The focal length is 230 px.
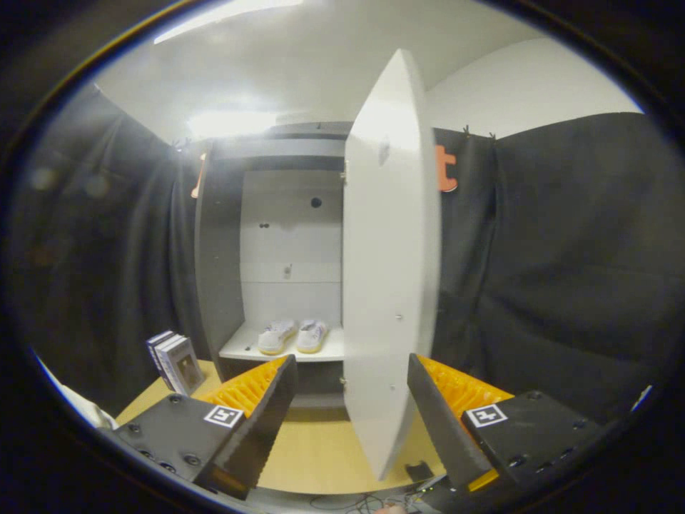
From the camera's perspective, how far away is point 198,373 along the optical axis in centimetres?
69.2

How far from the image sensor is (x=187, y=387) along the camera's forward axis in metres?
0.592

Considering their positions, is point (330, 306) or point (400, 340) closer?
point (400, 340)

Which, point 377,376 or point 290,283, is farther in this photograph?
point 290,283

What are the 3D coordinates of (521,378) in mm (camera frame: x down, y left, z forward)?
(619, -792, 673)

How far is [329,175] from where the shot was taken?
0.797 m

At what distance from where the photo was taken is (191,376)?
25.30 inches

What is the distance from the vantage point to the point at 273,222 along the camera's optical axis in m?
0.778

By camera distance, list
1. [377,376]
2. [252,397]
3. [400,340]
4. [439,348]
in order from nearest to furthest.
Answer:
[252,397]
[400,340]
[377,376]
[439,348]

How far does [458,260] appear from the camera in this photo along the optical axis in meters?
0.971

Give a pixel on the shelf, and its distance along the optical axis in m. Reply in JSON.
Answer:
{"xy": [241, 350], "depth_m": 0.529}

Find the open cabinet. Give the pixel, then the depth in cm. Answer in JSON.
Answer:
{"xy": [220, 286], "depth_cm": 58.5}

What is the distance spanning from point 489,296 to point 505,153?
0.845m

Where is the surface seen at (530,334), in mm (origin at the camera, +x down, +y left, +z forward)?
(373, -793, 702)

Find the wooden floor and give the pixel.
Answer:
(315, 450)

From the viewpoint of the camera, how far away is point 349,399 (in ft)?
1.557

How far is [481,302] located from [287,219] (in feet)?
3.218

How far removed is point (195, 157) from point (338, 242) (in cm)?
93.5

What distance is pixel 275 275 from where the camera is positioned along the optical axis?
783mm

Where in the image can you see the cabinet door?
[387, 250]

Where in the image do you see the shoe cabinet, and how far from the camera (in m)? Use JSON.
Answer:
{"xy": [220, 250], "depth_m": 0.595}

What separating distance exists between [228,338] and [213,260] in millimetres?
258
